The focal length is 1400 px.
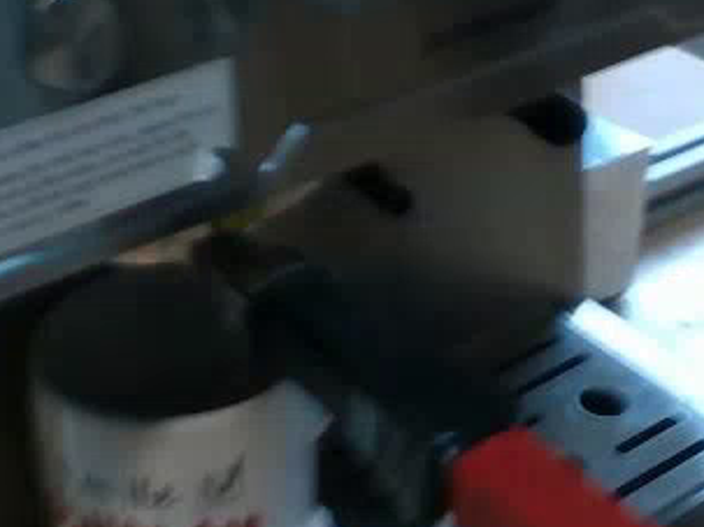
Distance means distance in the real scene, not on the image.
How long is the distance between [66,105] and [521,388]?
0.982 feet

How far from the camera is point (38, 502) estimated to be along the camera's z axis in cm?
44.4

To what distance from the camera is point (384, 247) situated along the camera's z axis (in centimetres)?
49.6

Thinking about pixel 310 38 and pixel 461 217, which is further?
pixel 461 217

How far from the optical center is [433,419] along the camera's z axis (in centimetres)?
28.7

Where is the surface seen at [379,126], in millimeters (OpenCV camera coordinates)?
(6, -30, 314)

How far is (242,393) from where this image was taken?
1.227 feet

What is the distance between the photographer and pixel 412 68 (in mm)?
314

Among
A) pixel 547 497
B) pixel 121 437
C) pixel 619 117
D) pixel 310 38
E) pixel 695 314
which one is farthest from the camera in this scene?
pixel 619 117

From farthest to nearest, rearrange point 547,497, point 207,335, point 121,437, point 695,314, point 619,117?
point 619,117 → point 695,314 → point 207,335 → point 121,437 → point 547,497

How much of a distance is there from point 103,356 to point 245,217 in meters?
0.073

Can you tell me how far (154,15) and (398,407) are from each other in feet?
0.302

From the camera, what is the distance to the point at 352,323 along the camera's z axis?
31.5 centimetres

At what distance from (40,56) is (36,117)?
0.011 metres

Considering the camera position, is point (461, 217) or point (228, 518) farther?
point (461, 217)

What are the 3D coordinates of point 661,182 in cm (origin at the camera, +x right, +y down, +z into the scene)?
(15.5, -4.0, 72.1)

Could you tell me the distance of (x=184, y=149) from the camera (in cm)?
28.3

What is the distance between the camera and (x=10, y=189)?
10.30 inches

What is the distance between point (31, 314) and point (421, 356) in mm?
152

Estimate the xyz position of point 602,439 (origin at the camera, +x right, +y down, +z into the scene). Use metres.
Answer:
(0.089, 0.063, 0.501)

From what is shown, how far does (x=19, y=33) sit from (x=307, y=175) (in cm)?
7.8

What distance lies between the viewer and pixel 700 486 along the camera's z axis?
0.479m

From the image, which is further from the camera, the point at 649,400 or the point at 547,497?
the point at 649,400
